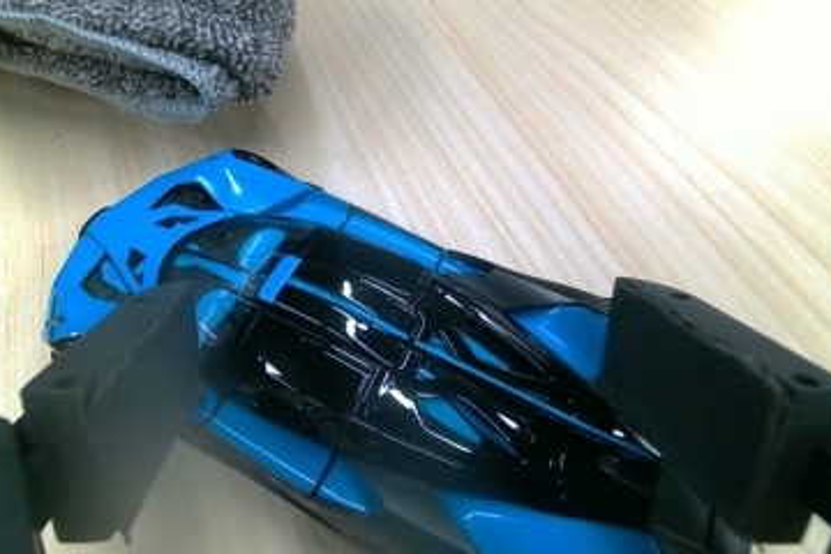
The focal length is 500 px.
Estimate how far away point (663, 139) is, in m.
0.165
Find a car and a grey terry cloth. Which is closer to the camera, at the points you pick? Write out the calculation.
Car: pixel (398, 400), depth ≈ 8.1 cm
Grey terry cloth: pixel (167, 56), depth ≈ 11.9 cm
Compare the depths: 8.1 < 11.9
Closer to the camera: car
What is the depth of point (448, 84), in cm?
18.1
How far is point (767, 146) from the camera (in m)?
0.163
